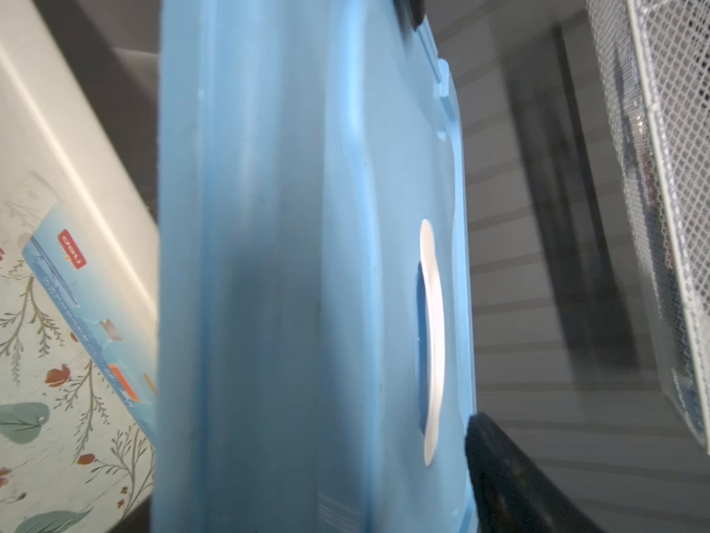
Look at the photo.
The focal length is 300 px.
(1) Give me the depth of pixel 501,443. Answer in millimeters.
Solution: 78 mm from the camera.
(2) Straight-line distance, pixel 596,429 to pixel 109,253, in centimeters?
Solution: 53.6 cm or so.
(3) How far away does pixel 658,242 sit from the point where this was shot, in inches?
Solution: 9.5 in from the camera.
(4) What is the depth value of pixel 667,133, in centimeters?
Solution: About 20.3 cm from the camera.
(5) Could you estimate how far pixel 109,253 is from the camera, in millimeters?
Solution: Looks like 82 mm.
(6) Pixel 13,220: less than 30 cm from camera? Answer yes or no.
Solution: yes
